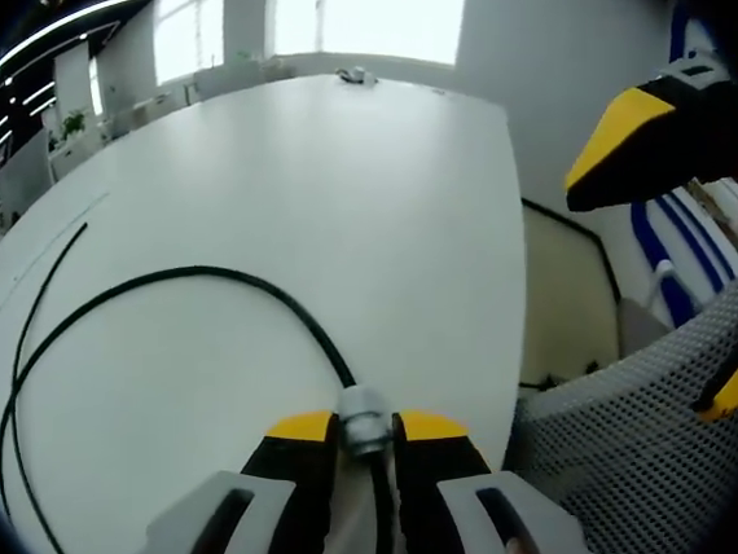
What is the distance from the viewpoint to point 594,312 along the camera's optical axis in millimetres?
1304

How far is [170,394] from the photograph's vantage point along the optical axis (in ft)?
0.369

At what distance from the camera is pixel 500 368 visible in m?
0.145

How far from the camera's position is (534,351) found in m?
1.106

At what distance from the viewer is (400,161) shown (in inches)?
13.44

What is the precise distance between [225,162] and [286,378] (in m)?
0.323

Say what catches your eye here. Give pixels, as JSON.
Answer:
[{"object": "small ribbed grey cable gland", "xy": [363, 408]}]

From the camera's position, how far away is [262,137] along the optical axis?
39.3 cm

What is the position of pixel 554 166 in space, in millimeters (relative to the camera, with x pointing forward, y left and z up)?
(1599, -1405, 856)

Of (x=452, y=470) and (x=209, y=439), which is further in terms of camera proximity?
(x=209, y=439)

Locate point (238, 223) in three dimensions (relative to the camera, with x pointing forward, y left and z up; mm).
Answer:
(220, 115, 49)

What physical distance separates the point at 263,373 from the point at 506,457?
0.478 feet

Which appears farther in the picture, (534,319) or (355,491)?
(534,319)

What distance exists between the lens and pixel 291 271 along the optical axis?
0.185 meters

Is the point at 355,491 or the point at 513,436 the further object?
the point at 513,436

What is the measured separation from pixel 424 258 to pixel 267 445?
6.63 inches

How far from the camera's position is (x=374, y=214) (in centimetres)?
24.2

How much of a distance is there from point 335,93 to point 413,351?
2.988 ft
